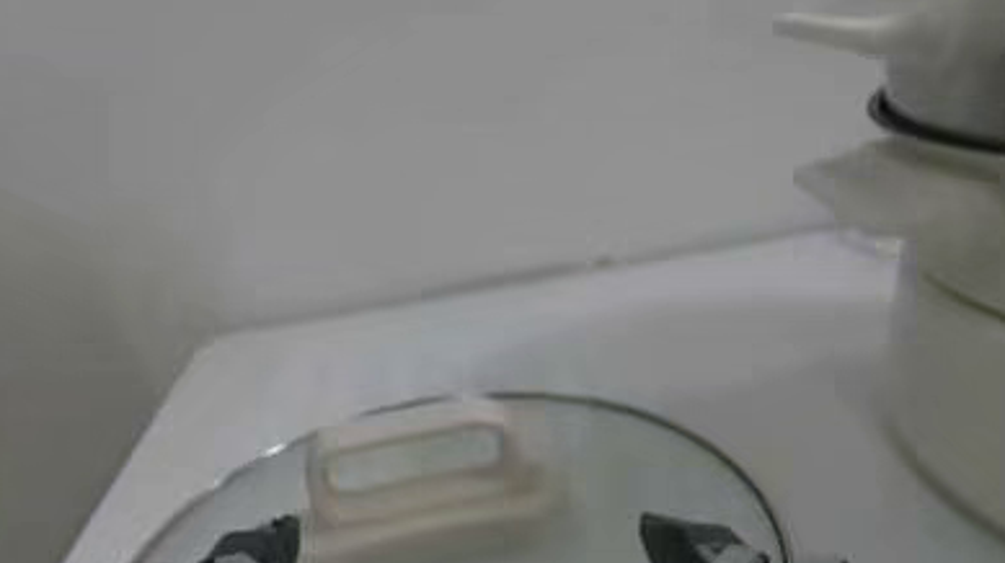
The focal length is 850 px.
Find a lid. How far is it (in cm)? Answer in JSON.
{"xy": [603, 463], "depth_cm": 40.1}
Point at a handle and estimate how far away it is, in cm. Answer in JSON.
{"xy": [900, 21], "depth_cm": 25.0}
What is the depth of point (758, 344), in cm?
49.3
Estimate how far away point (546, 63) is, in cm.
60.8
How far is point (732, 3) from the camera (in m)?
0.596
